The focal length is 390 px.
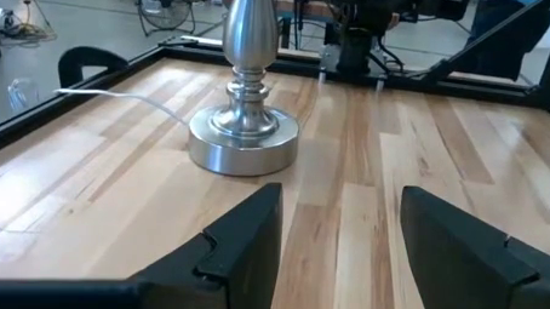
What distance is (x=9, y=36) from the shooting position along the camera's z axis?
3581 millimetres

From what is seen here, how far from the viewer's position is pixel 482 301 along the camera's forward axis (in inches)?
2.58

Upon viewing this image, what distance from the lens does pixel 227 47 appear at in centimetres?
40.8

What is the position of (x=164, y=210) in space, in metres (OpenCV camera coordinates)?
(-0.097, 0.049, 0.364)

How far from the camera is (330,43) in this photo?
29.02 inches

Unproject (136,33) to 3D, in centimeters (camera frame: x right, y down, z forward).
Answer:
(-121.6, -107.6, 355.0)

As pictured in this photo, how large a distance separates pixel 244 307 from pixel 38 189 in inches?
15.02

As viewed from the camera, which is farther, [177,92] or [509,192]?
[177,92]

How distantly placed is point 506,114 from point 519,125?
0.04 meters

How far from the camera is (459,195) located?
40.0 centimetres

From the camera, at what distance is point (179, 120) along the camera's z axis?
0.52m

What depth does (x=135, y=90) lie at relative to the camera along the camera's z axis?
62.1 cm

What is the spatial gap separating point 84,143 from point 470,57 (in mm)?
657

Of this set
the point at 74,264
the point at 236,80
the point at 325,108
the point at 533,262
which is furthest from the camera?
the point at 325,108

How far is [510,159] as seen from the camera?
0.47m

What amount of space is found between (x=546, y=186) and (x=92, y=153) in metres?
0.51

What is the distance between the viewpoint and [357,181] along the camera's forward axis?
0.42 m

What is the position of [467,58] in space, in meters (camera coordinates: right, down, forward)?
(0.366, -0.182, 0.705)

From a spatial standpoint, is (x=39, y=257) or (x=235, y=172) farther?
(x=235, y=172)

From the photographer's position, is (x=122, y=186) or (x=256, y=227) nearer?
(x=256, y=227)

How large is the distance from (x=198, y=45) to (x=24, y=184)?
1.669 ft

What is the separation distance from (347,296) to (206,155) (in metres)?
0.22

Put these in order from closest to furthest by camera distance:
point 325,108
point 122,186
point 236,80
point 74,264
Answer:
point 74,264 → point 122,186 → point 236,80 → point 325,108
